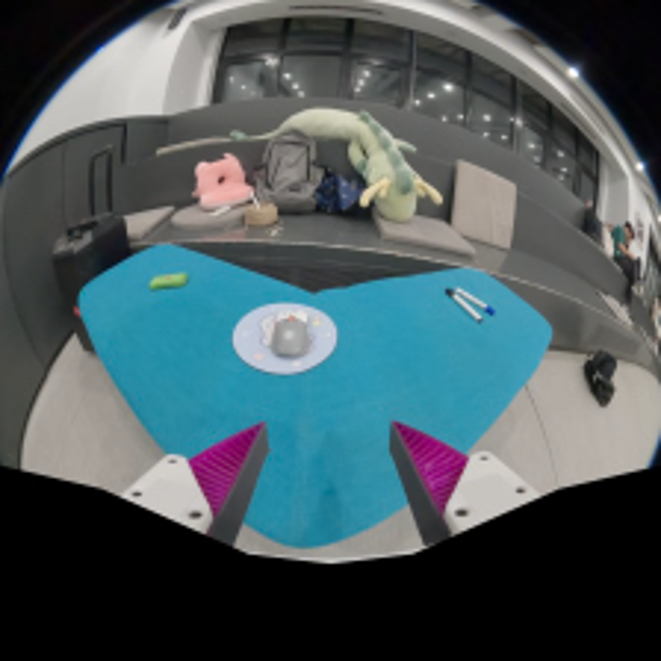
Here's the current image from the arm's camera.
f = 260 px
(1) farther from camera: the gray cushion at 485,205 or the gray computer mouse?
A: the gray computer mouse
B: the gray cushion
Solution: B: the gray cushion
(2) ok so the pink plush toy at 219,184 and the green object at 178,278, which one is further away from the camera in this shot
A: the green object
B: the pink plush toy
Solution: B: the pink plush toy
